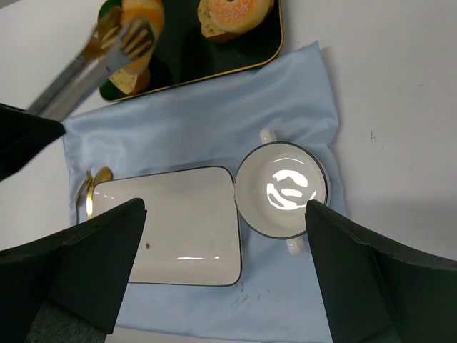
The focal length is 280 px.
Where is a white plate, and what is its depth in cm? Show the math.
Pixel: (189, 244)
Endpoints: (160, 174), (175, 284)
Span in pixels = √((175 − 160)² + (284 − 174)²) = 111 px
Real span ≈ 15.3 cm
Depth = focal length × real span / span in pixels = 280 × 15.3 / 111 = 38.6 cm
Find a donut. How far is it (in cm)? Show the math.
Pixel: (235, 16)
Endpoints: (211, 16), (265, 16)
Span in pixels = 265 − 211 = 54 px
Real span ≈ 6.8 cm
Depth = focal length × real span / span in pixels = 280 × 6.8 / 54 = 35.3 cm
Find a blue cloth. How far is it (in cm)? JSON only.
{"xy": [207, 123], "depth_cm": 39.5}
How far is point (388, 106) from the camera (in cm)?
31.7
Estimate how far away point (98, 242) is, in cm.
10.3
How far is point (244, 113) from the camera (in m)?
0.37
